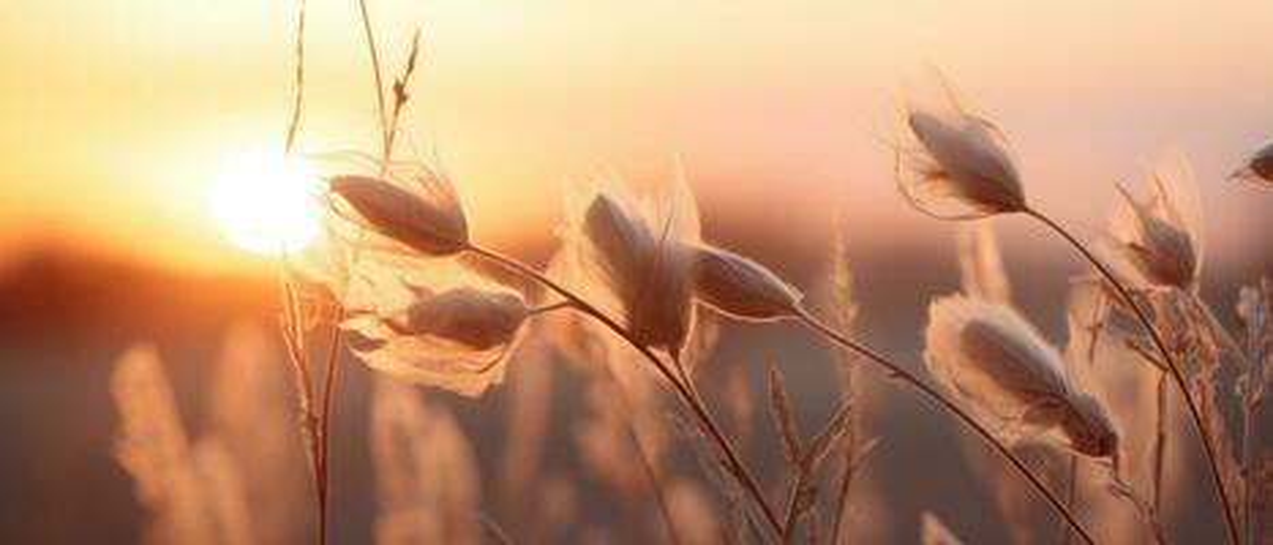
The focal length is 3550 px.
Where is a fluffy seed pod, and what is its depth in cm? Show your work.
Position in the image: (1012, 377)
Opposite edges: (930, 312), (1110, 453)
Span in the image = sqrt((1110 - 930)^2 + (453 - 312)^2) = 229 px
True span: about 3.8 cm
Distance = focal length * true span / span in the image = 3550 * 3.8 / 229 = 58.9 cm
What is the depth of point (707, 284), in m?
0.59
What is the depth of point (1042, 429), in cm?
59.4
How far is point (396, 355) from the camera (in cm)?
58.3
